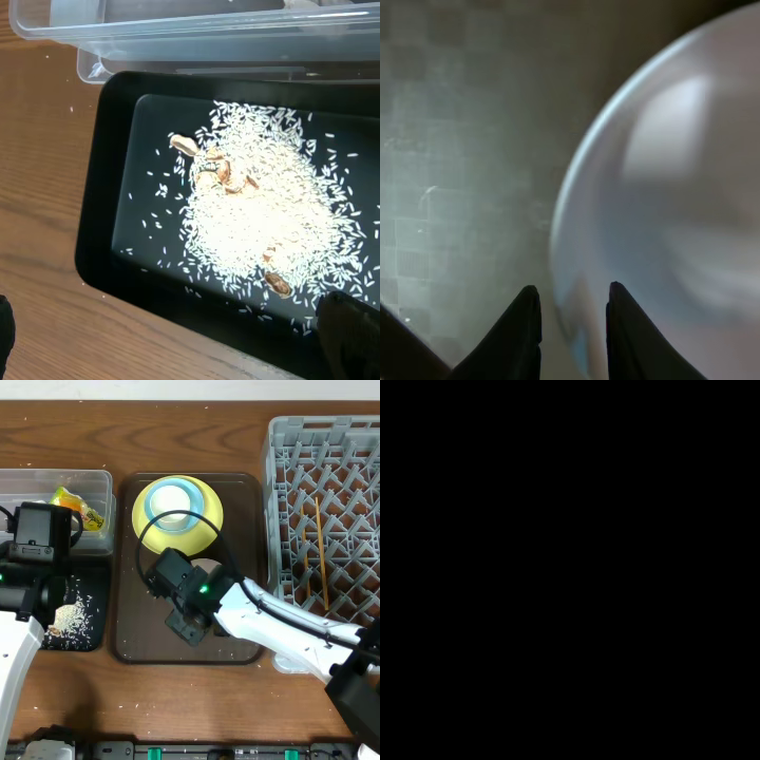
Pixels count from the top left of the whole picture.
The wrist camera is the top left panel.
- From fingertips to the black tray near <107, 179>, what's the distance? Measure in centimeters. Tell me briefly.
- I'd put it at 23.2 centimeters.
